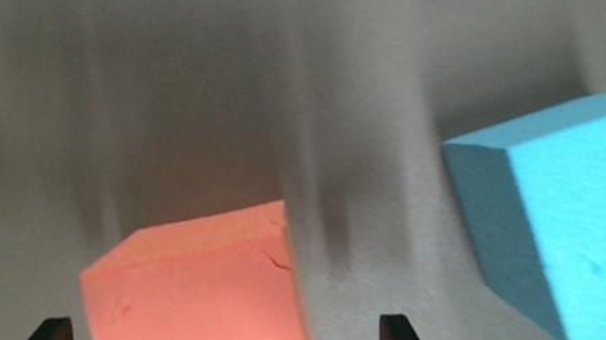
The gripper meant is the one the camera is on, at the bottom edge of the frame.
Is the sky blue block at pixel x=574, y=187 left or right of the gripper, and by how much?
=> 3.6 inches to the right, approximately.
